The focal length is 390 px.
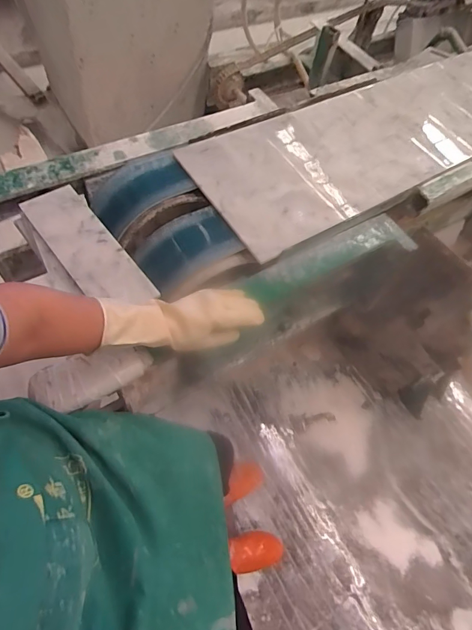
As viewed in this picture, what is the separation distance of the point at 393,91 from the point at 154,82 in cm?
98.5

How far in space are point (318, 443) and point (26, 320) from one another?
1134 mm

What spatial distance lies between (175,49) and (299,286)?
4.191 ft

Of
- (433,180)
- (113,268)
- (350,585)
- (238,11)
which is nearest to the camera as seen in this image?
(113,268)

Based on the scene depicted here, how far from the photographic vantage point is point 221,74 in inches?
62.45

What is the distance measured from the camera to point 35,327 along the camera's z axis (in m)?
0.40

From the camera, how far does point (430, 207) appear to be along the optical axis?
836 millimetres

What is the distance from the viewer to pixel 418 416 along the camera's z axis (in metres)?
1.39

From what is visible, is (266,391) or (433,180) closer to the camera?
(433,180)

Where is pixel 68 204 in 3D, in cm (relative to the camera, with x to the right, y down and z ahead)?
(-30.9, -20.4, 72.6)

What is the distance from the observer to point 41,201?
71.7 cm

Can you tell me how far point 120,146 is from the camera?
0.81 metres

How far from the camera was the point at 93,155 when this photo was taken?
2.557ft

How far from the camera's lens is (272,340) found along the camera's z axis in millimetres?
843

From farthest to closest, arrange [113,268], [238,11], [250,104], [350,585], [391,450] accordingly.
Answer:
[238,11]
[391,450]
[350,585]
[250,104]
[113,268]

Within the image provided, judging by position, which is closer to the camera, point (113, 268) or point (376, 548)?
point (113, 268)

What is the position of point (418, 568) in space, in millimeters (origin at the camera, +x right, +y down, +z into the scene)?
(516, 716, 1111)

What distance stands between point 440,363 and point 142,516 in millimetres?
896

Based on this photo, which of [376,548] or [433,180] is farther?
[376,548]

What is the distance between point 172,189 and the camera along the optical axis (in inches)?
28.76

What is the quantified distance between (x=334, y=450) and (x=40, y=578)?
1.10 m

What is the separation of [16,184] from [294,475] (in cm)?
110.5

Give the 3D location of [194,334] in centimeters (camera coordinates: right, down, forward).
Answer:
(-5.9, 2.8, 56.7)
